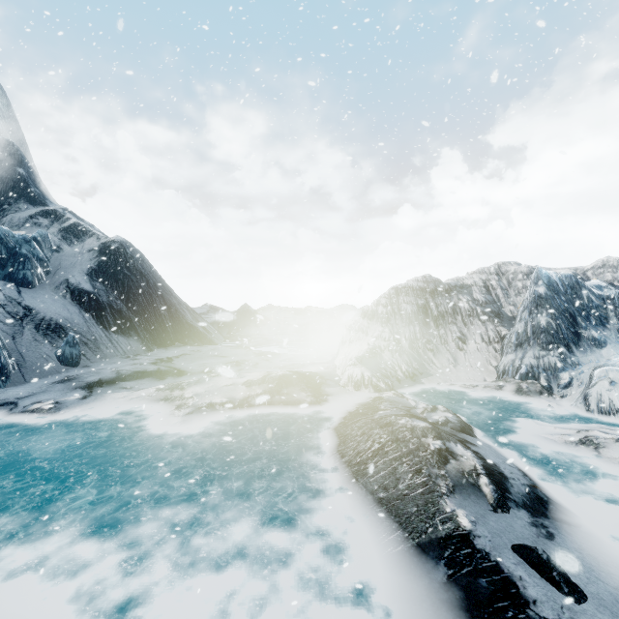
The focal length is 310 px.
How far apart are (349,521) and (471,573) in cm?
207

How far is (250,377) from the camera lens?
1437 centimetres

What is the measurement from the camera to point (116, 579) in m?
4.73

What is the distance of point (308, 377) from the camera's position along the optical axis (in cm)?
1392

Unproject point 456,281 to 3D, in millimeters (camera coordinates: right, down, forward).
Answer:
(9402, -1769, 19859)

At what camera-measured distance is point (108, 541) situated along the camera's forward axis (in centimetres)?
554

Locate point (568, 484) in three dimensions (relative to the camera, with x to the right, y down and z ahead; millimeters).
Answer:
(5522, 3726, 6605)

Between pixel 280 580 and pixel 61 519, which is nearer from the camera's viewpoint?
pixel 280 580

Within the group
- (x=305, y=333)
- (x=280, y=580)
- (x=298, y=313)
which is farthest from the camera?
(x=298, y=313)

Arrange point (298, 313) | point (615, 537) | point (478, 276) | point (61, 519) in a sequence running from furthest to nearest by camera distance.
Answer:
point (298, 313)
point (478, 276)
point (61, 519)
point (615, 537)

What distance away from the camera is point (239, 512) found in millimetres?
6156

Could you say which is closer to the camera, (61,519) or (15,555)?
(15,555)

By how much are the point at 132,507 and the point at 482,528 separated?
21.7 feet

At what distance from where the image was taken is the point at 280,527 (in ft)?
18.7

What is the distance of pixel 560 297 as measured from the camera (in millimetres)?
15289

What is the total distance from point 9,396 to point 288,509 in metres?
15.0

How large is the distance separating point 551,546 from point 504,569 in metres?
1.02

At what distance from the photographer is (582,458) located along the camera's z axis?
290 inches

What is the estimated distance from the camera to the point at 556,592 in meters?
3.79

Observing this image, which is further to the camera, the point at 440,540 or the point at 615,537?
the point at 615,537

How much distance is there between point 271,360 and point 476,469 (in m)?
16.1

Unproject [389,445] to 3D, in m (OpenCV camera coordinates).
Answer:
(1.82, 3.10, 7.05)

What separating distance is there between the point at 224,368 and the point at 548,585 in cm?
1591
